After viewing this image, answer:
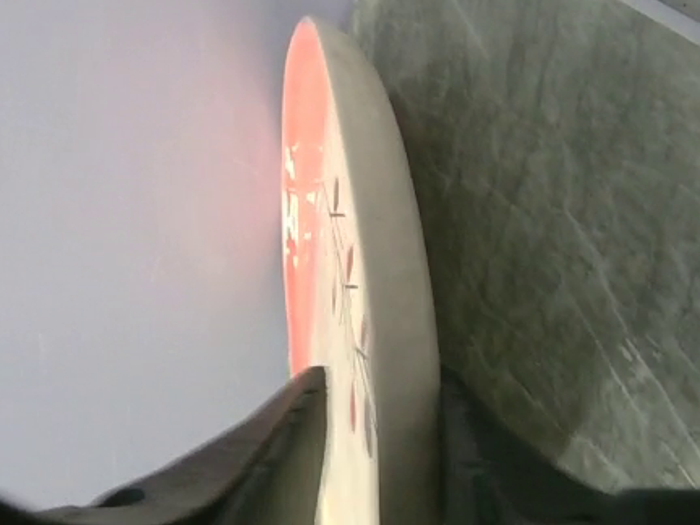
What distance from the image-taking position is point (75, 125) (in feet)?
0.80

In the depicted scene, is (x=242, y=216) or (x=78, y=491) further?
(x=78, y=491)

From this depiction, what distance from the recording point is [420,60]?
208 millimetres

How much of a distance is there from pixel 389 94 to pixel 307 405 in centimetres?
14.1

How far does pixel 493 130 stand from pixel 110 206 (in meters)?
0.17

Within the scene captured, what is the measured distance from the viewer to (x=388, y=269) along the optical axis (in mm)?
130

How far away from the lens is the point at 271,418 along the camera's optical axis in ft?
0.36

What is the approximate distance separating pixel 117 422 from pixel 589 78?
306 millimetres

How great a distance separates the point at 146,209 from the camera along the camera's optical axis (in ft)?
0.91

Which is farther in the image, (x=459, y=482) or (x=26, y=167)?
(x=26, y=167)

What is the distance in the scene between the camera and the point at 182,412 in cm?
37.0

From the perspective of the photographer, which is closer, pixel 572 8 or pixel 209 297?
pixel 572 8

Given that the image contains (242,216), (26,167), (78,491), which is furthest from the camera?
(78,491)

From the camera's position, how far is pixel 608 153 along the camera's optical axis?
0.14m

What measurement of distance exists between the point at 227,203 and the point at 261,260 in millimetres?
40

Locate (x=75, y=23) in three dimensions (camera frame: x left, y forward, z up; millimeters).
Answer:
(90, 222, 78)

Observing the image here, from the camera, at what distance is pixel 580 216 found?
15.1 cm

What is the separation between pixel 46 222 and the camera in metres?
0.26

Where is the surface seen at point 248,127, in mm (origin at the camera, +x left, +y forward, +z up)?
(41, 270, 55)

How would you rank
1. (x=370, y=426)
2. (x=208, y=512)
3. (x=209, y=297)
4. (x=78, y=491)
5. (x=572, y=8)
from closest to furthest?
(x=208, y=512)
(x=370, y=426)
(x=572, y=8)
(x=209, y=297)
(x=78, y=491)

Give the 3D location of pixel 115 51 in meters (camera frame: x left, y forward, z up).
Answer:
(0.081, 0.232, 0.073)

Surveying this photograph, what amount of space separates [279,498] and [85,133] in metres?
0.20

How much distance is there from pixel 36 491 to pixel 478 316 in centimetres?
30.0
